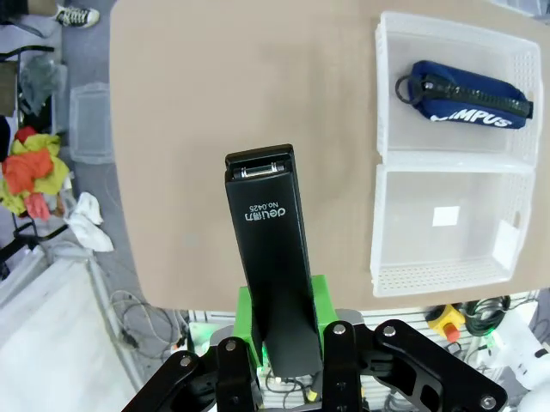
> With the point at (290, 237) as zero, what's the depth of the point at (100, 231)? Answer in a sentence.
Subtracting the depth of the point at (290, 237) from that of the point at (100, 231) gives 136.6 centimeters.
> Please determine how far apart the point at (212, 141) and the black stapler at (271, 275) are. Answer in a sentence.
The distance of the point at (212, 141) from the black stapler at (271, 275) is about 38.5 centimeters.
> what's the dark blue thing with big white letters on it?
a zippered pencil case
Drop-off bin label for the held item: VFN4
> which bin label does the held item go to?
VFN4
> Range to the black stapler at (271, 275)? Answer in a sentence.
The black stapler at (271, 275) has a depth from the camera of 12.8 centimeters.
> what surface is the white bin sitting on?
It's on a plain tan tabletop.
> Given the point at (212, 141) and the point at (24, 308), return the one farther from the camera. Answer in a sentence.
Comparing the point at (24, 308) and the point at (212, 141), the more distant object is the point at (24, 308).
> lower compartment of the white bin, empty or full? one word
Empty
